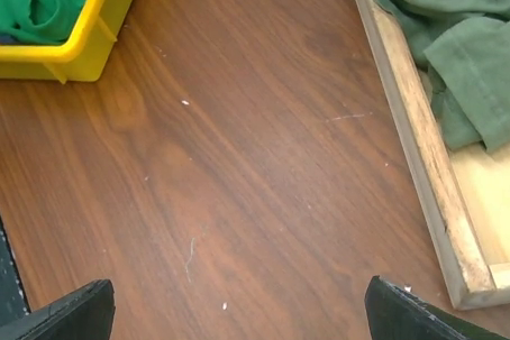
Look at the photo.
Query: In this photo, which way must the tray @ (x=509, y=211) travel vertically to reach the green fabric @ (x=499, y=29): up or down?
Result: up
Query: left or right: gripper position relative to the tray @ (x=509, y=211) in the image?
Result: left
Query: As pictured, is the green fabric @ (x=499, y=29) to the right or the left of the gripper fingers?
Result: right
